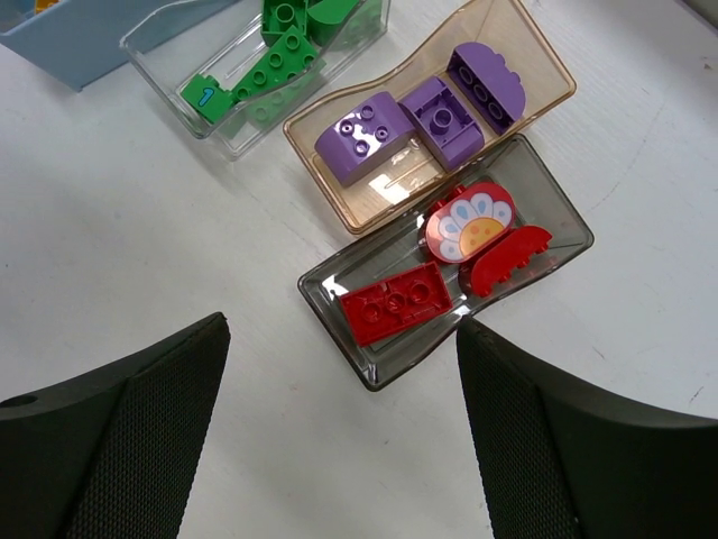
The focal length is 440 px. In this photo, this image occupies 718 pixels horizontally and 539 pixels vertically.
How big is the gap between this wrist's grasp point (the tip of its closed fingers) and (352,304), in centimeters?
12.4

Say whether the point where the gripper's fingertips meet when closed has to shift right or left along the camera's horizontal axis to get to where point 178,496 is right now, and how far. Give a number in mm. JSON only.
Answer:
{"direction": "left", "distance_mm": 39}

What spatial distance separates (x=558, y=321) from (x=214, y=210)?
0.26m

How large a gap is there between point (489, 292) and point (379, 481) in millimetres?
158

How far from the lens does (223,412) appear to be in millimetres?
320

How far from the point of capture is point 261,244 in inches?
12.68

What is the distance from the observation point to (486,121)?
1.036 feet

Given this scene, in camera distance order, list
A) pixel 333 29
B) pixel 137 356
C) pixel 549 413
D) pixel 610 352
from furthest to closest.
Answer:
pixel 610 352, pixel 333 29, pixel 137 356, pixel 549 413

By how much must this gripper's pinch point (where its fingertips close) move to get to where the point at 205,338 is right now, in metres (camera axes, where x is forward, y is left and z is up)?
(-0.022, 0.038, -0.002)

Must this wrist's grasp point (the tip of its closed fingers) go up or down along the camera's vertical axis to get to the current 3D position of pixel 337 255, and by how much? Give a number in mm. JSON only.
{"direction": "up", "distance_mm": 29}

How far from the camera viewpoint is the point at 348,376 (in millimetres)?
319

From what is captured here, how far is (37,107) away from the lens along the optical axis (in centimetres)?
32.7

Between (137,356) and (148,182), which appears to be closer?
(137,356)

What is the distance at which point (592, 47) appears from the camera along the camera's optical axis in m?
0.32

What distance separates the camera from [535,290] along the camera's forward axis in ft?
1.04

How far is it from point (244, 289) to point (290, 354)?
0.06 meters

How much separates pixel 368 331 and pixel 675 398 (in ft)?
0.77

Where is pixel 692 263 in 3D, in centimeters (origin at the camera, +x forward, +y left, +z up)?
(31.7, -24.3, 0.9)

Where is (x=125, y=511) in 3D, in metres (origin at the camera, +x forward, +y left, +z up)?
(0.085, 0.046, -0.046)

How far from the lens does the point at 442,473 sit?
1.038 ft

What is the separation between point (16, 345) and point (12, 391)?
3.4cm

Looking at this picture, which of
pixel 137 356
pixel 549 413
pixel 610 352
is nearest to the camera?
pixel 549 413

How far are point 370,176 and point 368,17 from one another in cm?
10.6

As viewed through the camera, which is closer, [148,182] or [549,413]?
[549,413]

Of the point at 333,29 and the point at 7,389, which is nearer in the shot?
the point at 333,29

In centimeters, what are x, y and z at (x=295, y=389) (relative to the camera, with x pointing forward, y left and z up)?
(32.0, 4.6, -8.2)

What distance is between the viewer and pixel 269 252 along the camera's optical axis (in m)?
0.32
